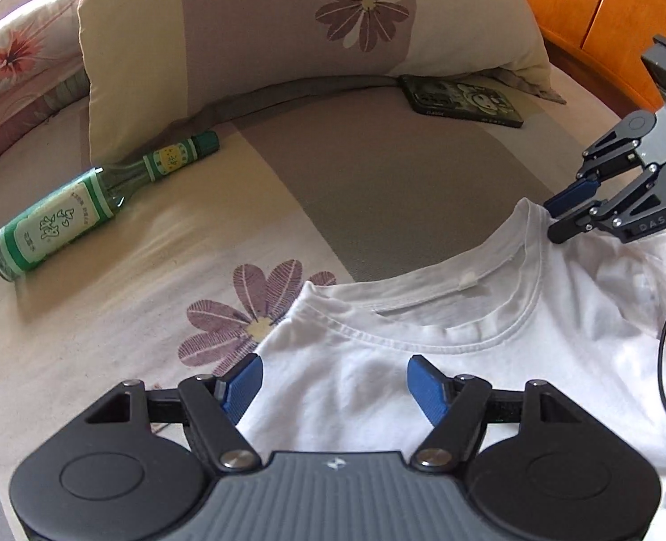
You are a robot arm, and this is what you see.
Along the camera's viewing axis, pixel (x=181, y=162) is 26.7 cm out.
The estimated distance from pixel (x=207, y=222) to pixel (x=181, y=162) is 7.4 cm.
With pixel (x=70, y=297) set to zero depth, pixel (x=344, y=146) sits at 8.9 cm.
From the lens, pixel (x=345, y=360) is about 19.9 cm away.
